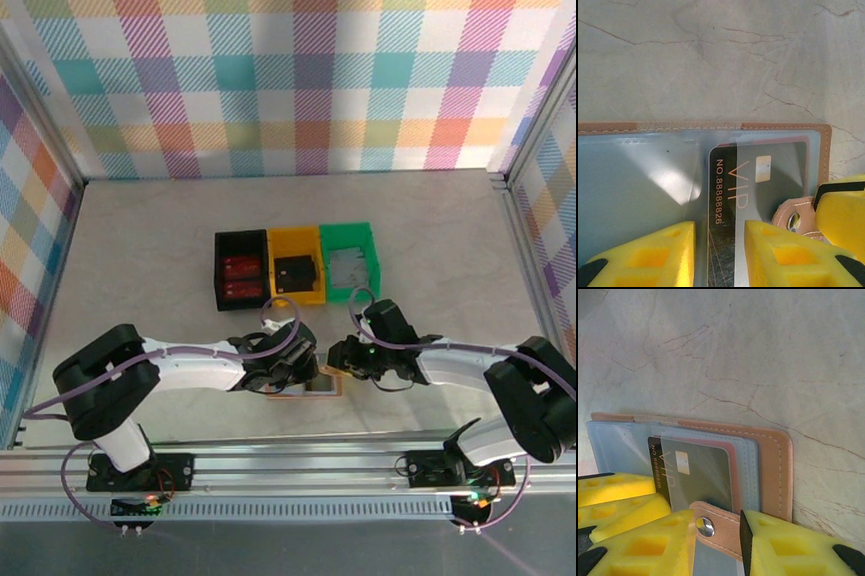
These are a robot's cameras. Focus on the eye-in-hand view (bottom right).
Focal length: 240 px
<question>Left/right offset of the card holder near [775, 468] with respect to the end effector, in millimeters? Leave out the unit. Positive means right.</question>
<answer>19</answer>
